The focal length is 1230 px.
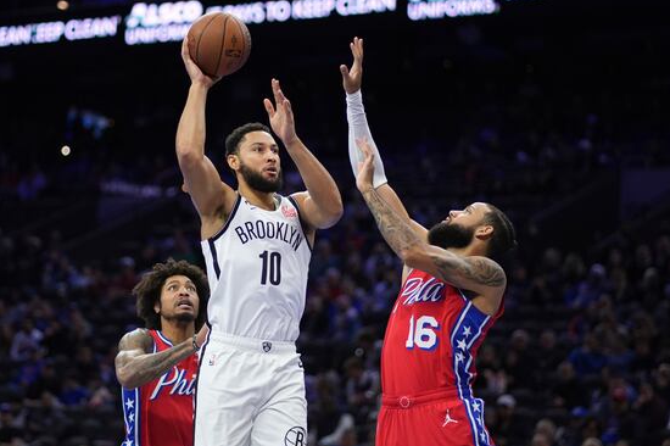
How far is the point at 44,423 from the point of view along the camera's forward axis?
52.5ft

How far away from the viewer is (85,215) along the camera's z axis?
26.3 m

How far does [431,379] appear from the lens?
645cm

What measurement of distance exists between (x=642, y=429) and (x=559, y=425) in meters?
1.04

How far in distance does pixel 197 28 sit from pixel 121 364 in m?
2.03

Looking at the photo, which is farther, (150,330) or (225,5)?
(225,5)

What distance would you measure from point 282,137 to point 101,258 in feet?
62.3

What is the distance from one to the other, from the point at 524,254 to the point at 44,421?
725 cm

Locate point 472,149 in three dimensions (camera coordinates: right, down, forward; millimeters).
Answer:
(2655, -1428, 23850)

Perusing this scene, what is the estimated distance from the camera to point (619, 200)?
21.2m

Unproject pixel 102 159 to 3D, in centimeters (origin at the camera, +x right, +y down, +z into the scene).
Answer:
(-549, -151, 2903)

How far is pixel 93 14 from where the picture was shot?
72.4 ft

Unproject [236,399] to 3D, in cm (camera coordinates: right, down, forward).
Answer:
(-49, 87, 610)

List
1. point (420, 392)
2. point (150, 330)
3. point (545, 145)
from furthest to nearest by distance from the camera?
1. point (545, 145)
2. point (150, 330)
3. point (420, 392)

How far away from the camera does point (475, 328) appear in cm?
659

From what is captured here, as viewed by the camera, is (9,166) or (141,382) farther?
(9,166)

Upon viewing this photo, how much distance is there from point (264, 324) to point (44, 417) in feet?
35.3

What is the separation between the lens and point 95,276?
71.0 ft

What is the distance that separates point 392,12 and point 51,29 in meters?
6.96

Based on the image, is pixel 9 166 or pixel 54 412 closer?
pixel 54 412

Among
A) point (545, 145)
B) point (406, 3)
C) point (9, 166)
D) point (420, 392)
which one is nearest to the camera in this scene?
point (420, 392)

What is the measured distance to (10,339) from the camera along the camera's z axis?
19.6m

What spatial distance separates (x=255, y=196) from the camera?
6481 millimetres
